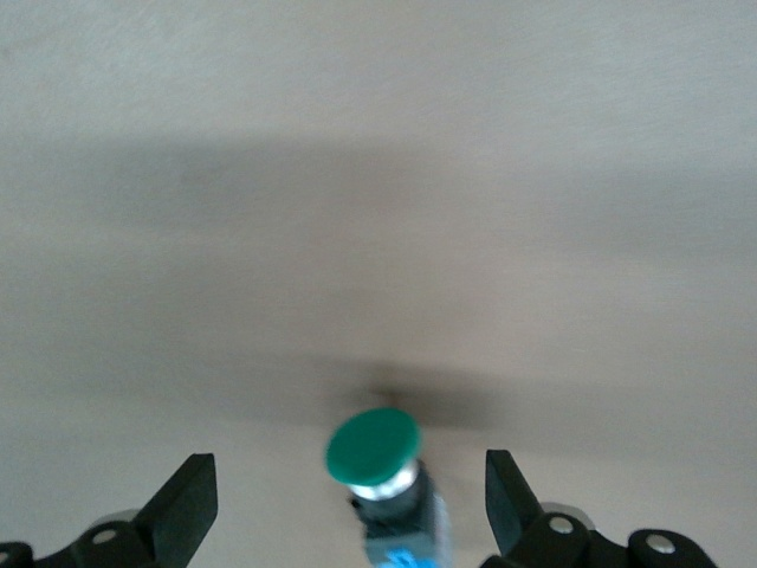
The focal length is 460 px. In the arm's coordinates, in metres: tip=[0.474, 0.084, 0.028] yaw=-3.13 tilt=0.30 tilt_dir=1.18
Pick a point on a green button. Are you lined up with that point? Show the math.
Green button: at (371, 446)
Where the gripper would land: (360, 434)
Gap right in the picture ≈ 0.005 m
Gap up in the picture ≈ -0.002 m
Picture right, in the arm's axes = (cos(yaw), sin(yaw)) = (cos(-3.13), sin(-3.13)) = (-1.000, -0.012)
Picture up, in the arm's axes = (-sin(yaw), cos(yaw)) = (0.012, -1.000)
Move = gap right · picture right + gap up · picture up = 0.005 · (-1.000, -0.012) + (-0.002) · (0.012, -1.000) = (-0.005, 0.002) m
New position = tip + move = (0.474, 0.084) + (-0.005, 0.002) = (0.469, 0.086) m
Distance to move = √((-0.005)² + 0.002²) = 0.005 m
Lined up (within 0.02 m)? 0.005 < 0.02, so yes
